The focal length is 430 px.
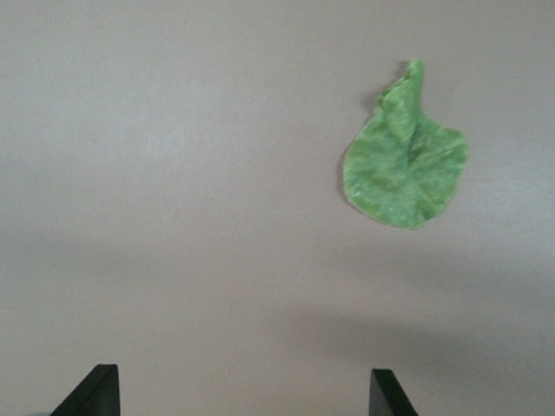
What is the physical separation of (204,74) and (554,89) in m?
0.321

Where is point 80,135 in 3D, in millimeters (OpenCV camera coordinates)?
(-191, -70, 413)

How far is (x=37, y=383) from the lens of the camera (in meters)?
0.429

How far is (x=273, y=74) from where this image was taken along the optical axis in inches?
15.86

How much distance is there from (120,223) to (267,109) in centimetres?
18.1

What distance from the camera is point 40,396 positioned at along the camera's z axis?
430 mm

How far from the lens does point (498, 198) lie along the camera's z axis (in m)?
0.401

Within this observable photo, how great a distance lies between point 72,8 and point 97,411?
399 millimetres

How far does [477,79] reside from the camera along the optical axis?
396mm

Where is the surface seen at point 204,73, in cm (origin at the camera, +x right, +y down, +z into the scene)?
(-6.9, -12.6, 40.5)

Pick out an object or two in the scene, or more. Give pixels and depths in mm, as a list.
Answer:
- lettuce [406, 157]: 391 mm

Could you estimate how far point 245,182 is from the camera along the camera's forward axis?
16.12 inches

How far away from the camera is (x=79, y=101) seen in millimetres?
412

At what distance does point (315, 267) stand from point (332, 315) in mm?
50

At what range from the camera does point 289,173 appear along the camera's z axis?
40.7 cm
